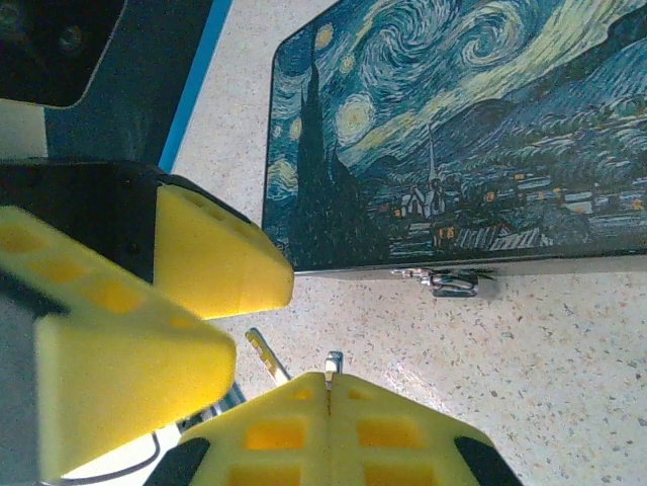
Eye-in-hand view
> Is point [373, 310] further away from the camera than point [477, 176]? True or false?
True.
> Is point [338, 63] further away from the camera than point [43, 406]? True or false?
True.
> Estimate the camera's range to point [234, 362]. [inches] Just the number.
3.5
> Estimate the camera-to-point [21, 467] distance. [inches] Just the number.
2.8
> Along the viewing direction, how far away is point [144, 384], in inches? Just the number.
3.0
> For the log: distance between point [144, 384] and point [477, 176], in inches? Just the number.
6.0
